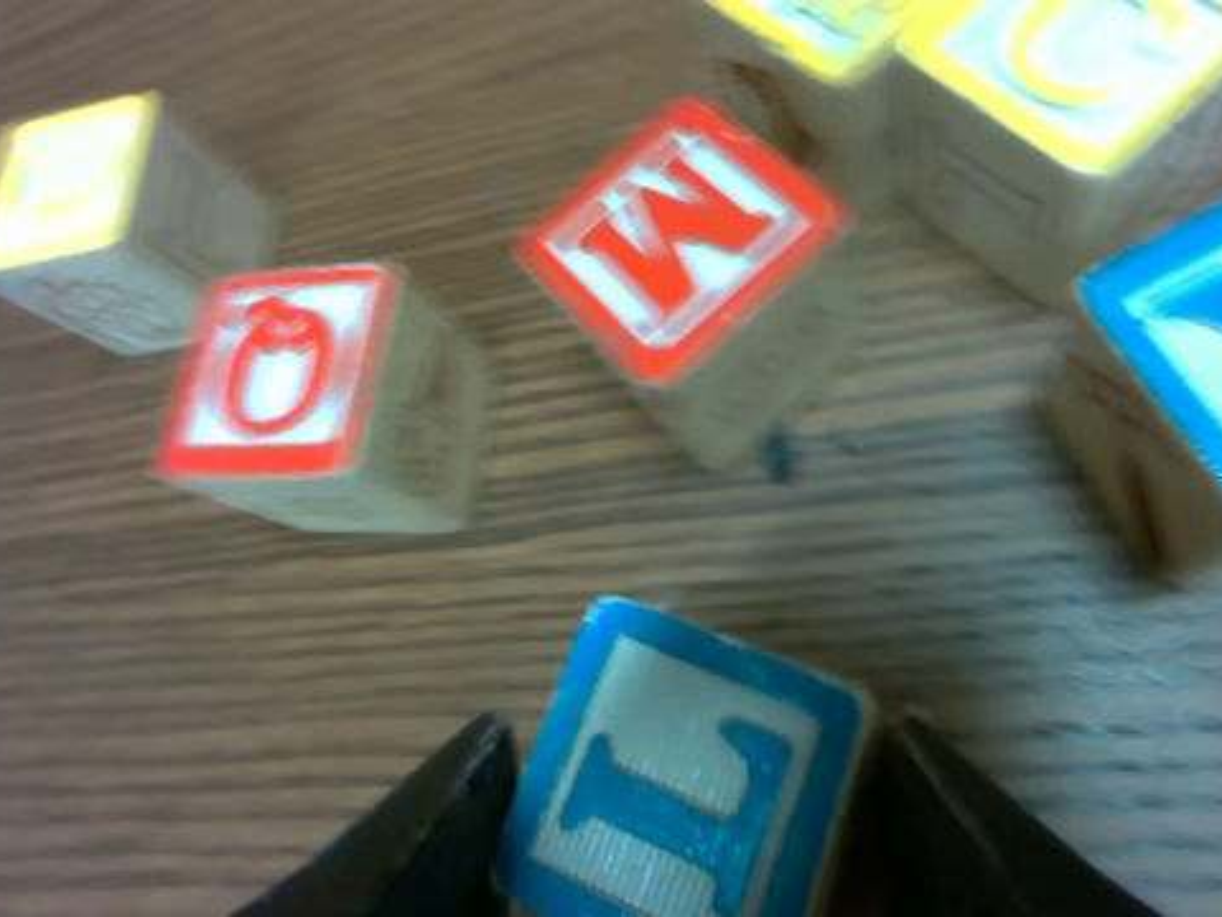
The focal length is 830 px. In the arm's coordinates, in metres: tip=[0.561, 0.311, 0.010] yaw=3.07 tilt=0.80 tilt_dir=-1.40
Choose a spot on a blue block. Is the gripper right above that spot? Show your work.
Blue block: pixel (686, 780)
Going straight down, the gripper lands at: (690, 757)
Error right in the image ≈ 0.004 m
Error up in the image ≈ -0.002 m
Image right, in the arm's axes = (cos(yaw), sin(yaw)) = (cos(3.07), sin(3.07)) = (-0.997, 0.072)
Image up, in the arm's axes = (-sin(yaw), cos(yaw)) = (-0.072, -0.997)
Move = error right × image right + error up × image up = 0.004 × (-0.997, 0.072) + (-0.002) × (-0.072, -0.997) = (-0.004, 0.002) m
Goal = tip + move = (0.561, 0.311) + (-0.004, 0.002) = (0.557, 0.313) m
Length of the move = √((-0.004)² + 0.002²) = 0.004 m
Lined up (within 0.02 m)? 0.004 < 0.02, so yes
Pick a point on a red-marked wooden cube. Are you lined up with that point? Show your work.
Red-marked wooden cube: pixel (681, 253)
Going straight down, the gripper lands at: (690, 757)
Error right in the image ≈ 0.003 m
Error up in the image ≈ 0.054 m
Image right, in the arm's axes = (cos(yaw), sin(yaw)) = (cos(3.07), sin(3.07)) = (-0.997, 0.072)
Image up, in the arm's axes = (-sin(yaw), cos(yaw)) = (-0.072, -0.997)
Move = error right × image right + error up × image up = 0.003 × (-0.997, 0.072) + 0.054 × (-0.072, -0.997) = (-0.007, -0.054) m
Goal = tip + move = (0.561, 0.311) + (-0.007, -0.054) = (0.554, 0.257) m
Length of the move = √((-0.007)² + (-0.054)²) = 0.054 m
Lined up (within 0.02 m)? 0.054 ≥ 0.02, so no
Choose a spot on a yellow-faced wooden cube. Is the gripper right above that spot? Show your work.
Yellow-faced wooden cube: pixel (115, 215)
Going straight down, the gripper lands at: (690, 757)
Error right in the image ≈ -0.089 m
Error up in the image ≈ 0.078 m
Image right, in the arm's axes = (cos(yaw), sin(yaw)) = (cos(3.07), sin(3.07)) = (-0.997, 0.072)
Image up, in the arm's axes = (-sin(yaw), cos(yaw)) = (-0.072, -0.997)
Move = error right × image right + error up × image up = -0.089 × (-0.997, 0.072) + 0.078 × (-0.072, -0.997) = (0.083, -0.084) m
Goal = tip + move = (0.561, 0.311) + (0.083, -0.084) = (0.644, 0.227) m
Length of the move = √(0.083² + (-0.084)²) = 0.118 m
Lined up (within 0.02 m)? 0.118 ≥ 0.02, so no
